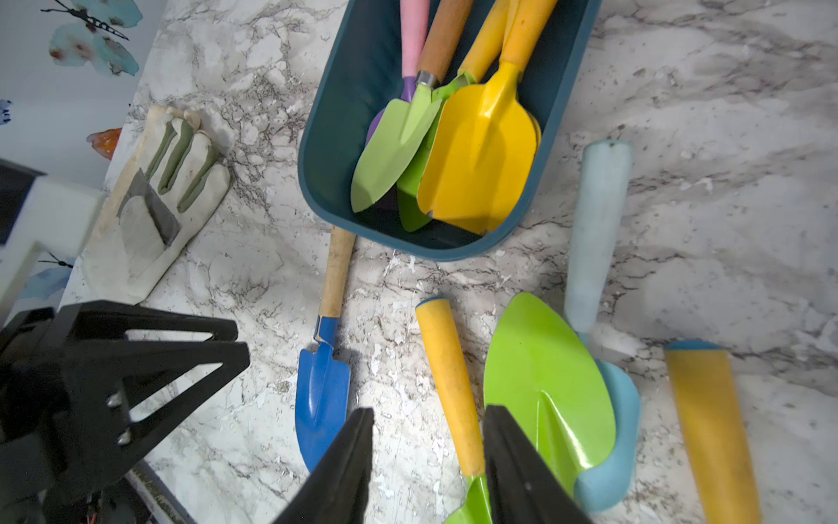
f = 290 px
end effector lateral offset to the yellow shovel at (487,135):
right: 4cm
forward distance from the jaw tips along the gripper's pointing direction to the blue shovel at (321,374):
12cm
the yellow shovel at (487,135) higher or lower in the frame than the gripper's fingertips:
higher
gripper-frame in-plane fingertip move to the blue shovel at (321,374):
left: 8cm; down: 10cm
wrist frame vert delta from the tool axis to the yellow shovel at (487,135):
up: 7cm
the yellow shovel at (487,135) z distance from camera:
20cm
